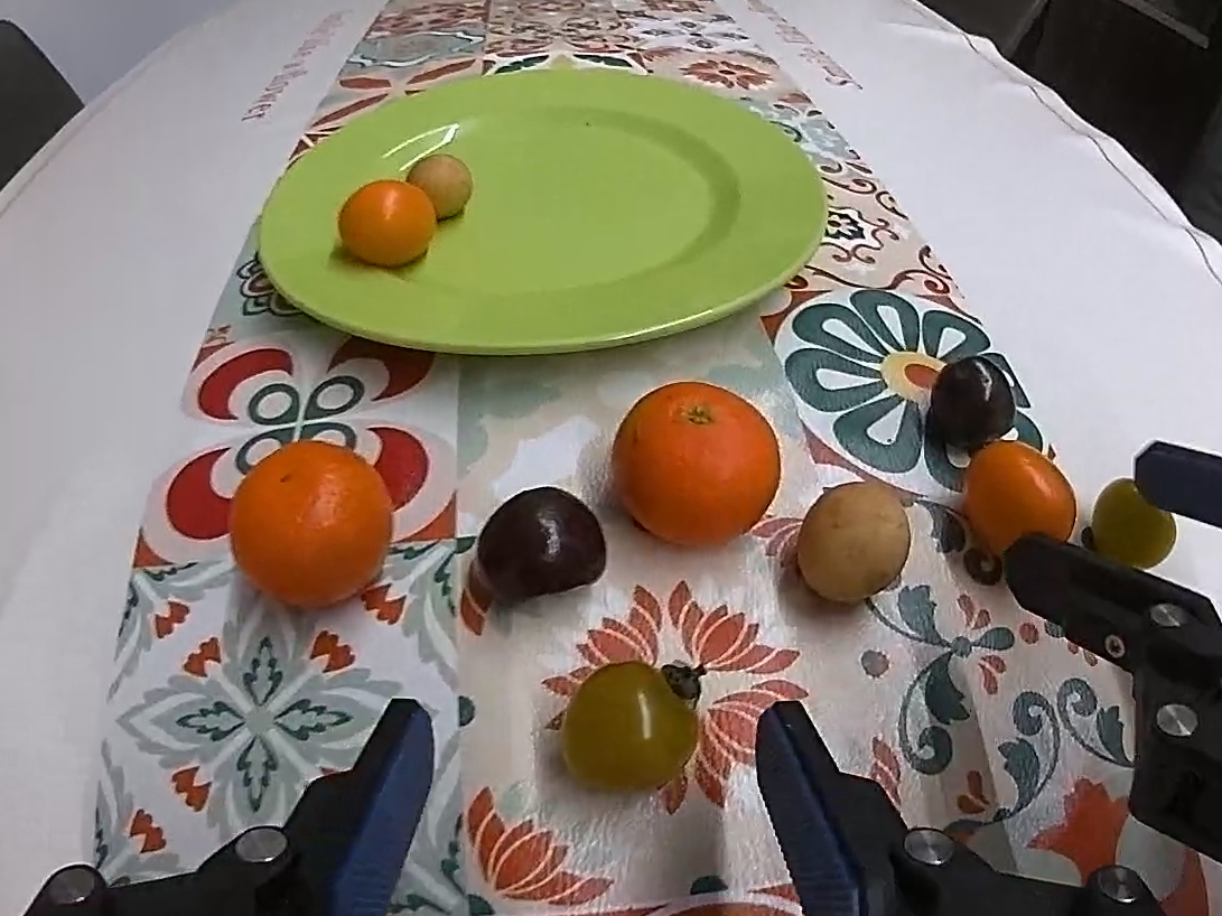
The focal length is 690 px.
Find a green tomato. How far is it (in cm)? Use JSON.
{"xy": [632, 727], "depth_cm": 12.5}
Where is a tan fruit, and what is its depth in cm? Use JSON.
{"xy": [852, 542], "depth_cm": 14.8}
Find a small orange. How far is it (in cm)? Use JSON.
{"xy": [388, 223], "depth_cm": 20.3}
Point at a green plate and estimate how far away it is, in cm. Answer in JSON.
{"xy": [604, 226], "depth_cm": 23.8}
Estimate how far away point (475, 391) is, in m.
0.200
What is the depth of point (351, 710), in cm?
14.9
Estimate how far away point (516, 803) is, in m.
0.139
